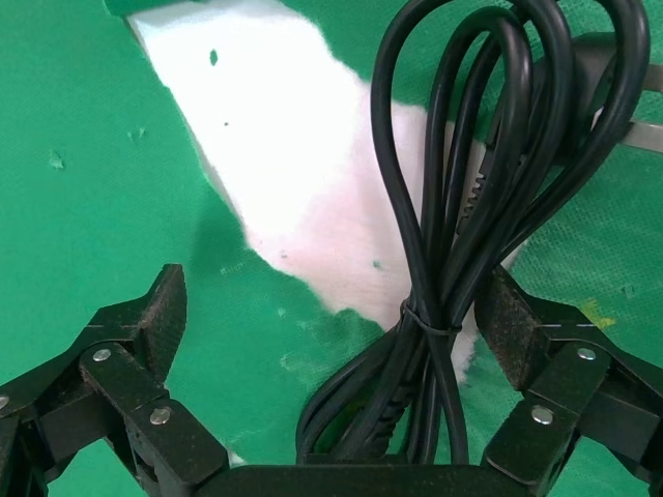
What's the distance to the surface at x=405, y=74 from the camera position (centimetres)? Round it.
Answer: around 14 centimetres
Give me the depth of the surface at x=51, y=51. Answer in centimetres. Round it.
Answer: around 17 centimetres
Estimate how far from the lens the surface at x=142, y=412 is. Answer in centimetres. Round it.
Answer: around 8 centimetres
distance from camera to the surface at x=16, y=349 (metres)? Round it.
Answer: around 0.21 metres
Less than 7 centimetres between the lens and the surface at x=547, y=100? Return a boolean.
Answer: false
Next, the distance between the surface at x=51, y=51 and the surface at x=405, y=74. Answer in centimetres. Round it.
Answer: around 14 centimetres
